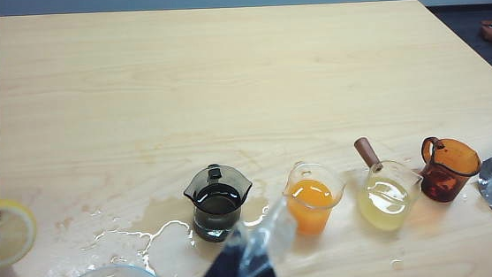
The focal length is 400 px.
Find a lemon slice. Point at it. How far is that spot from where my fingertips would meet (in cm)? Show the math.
Where the fingertips would meet: at (244, 247), depth ≈ 9.5 cm
Lemon slice: at (11, 232), depth ≈ 30.9 cm
Ahead = object depth - fingertip depth = 30.9 - 9.5 = 21.4 cm
Right of the fingertips ≈ -20.1 cm
Down from the fingertips ≈ 7.4 cm
Total distance = √(ahead² + right² + down²) = √(21.4² + (-20.1)² + 7.4²) = 30.3 cm
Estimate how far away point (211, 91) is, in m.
0.606
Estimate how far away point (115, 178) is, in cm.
46.7
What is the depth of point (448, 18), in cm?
263.1
